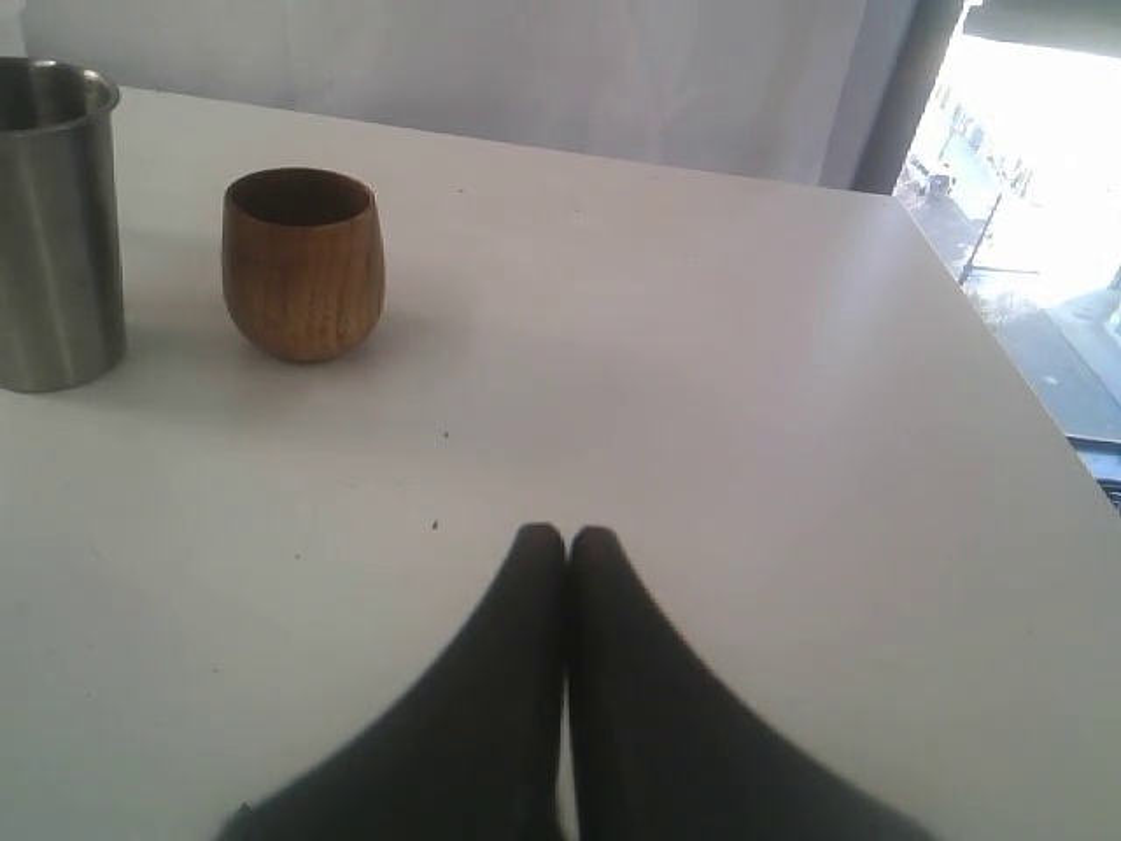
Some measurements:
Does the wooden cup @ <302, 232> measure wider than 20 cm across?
no
